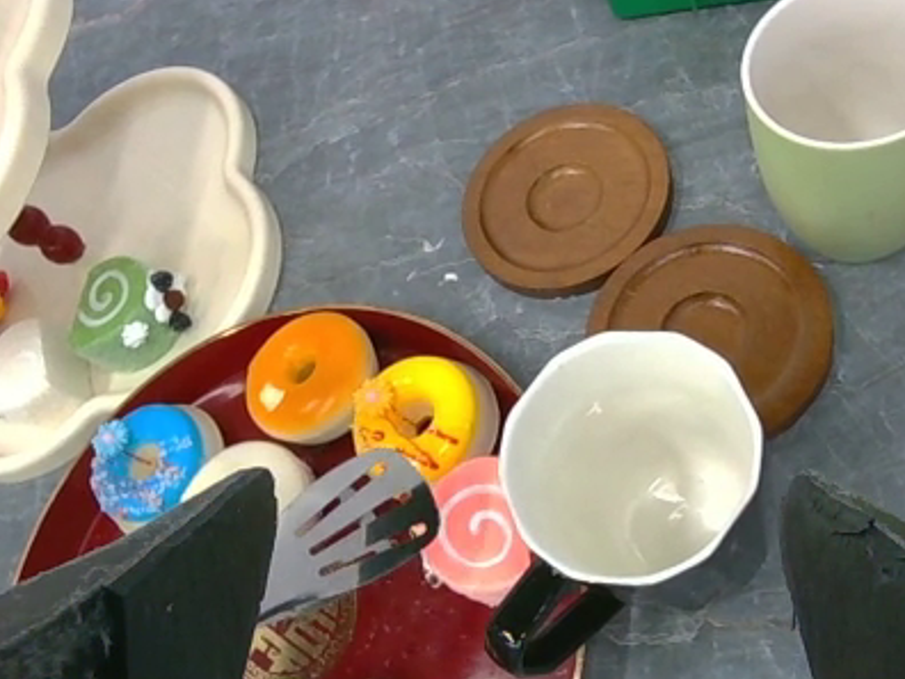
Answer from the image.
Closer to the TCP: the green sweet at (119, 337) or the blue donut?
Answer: Pretty sure it's the blue donut.
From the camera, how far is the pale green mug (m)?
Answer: It's 0.364 m away.
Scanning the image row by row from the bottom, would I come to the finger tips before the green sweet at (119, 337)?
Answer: Yes.
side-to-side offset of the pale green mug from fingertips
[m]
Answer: From here, 0.139 m to the right.
